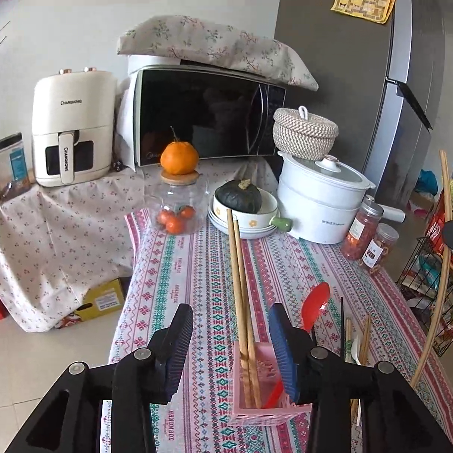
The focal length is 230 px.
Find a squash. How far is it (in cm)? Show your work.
Pixel: (239, 195)
Edges: (215, 196), (261, 196)
Apparent size = 261 - 215 = 46 px
Physical size ≈ 10.4 cm
Distance = focal length · physical size / apparent size = 230 · 10.4 / 46 = 52.0 cm
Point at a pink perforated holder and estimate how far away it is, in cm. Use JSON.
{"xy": [264, 355], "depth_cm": 22.2}
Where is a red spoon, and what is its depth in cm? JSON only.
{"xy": [318, 298], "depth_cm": 21.4}
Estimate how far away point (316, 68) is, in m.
0.618
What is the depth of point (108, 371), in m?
0.070
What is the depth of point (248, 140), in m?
0.655
